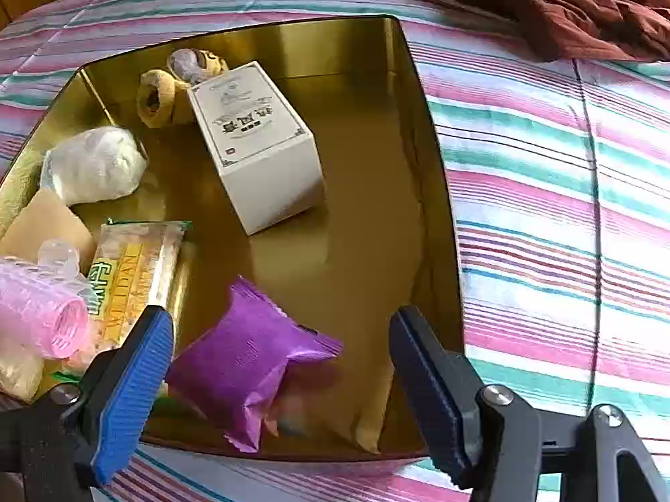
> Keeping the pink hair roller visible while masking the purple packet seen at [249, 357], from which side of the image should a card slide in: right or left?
right
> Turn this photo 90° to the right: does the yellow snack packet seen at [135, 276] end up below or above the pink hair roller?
below
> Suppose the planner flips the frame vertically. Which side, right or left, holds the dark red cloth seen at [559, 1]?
right
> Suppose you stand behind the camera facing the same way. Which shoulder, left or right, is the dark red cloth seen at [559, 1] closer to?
right
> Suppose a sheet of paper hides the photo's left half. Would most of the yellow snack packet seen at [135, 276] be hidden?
yes
